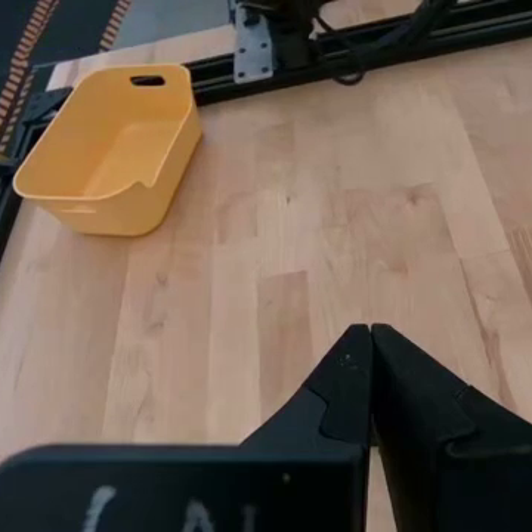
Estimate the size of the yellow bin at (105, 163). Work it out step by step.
Real span ≈ 21.4 cm
Edge pixels: (70, 225), (175, 65)
Span in pixels = √((175 - 70)² + (225 - 65)²) = 191 px
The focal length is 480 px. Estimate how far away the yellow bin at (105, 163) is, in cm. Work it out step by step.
Depth = focal length × real span / span in pixels = 480 × 21.4 / 191 = 53.8 cm
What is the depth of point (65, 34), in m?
2.451
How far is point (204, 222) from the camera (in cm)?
50.5
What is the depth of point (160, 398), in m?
0.408
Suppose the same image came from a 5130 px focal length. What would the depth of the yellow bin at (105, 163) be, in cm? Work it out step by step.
Depth = focal length × real span / span in pixels = 5130 × 21.4 / 191 = 574.8 cm
